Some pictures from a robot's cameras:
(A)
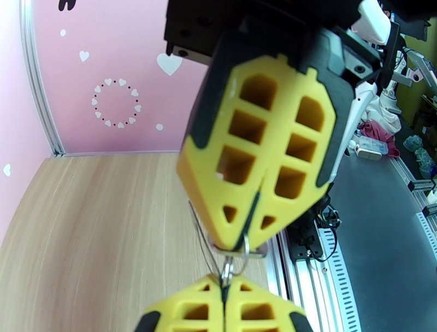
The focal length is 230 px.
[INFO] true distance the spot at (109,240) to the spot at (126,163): 25.0 centimeters
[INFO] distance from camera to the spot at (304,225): 45.4 centimeters
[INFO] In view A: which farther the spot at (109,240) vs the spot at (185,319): The spot at (109,240)
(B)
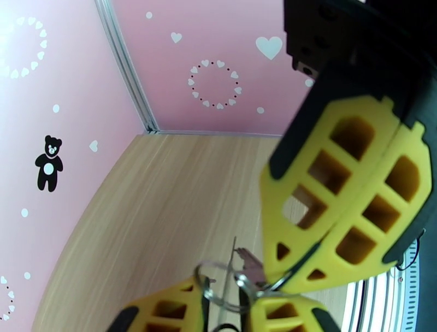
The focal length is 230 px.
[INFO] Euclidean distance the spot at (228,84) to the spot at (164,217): 41.4 centimeters
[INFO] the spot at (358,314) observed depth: 28.4 centimeters
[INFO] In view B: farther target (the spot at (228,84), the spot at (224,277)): The spot at (228,84)
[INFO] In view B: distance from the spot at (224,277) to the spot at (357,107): 40.6 centimeters
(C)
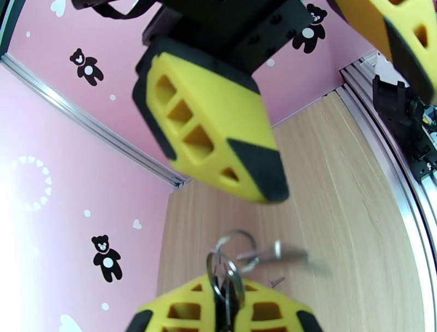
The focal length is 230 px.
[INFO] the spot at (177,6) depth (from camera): 6.6 centimeters
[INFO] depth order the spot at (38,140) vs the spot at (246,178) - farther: The spot at (38,140)
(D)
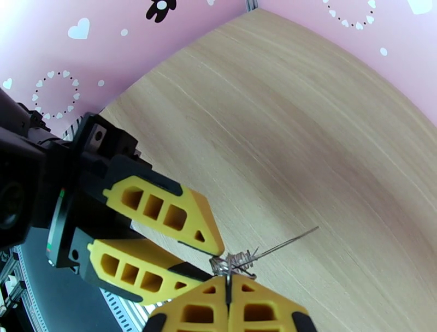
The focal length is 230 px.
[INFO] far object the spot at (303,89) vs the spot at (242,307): The spot at (303,89)
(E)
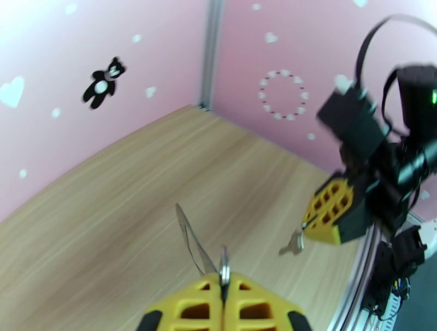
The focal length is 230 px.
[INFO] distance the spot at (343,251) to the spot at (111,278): 47.3 centimeters
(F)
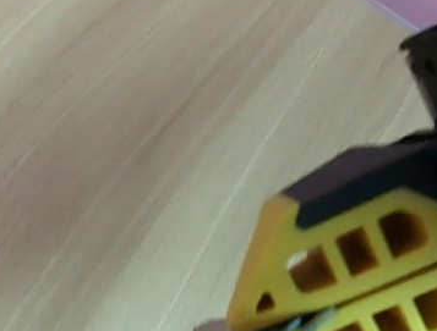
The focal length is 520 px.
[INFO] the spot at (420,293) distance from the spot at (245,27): 47.8 centimeters
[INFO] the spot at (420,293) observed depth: 11.3 centimeters
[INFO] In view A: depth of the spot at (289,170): 7.2 centimeters
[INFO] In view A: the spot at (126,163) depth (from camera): 60.6 centimeters
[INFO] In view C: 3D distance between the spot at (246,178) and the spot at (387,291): 35.4 centimeters
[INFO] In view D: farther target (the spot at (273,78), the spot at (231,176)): The spot at (273,78)
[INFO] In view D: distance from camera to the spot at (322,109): 45.1 centimeters
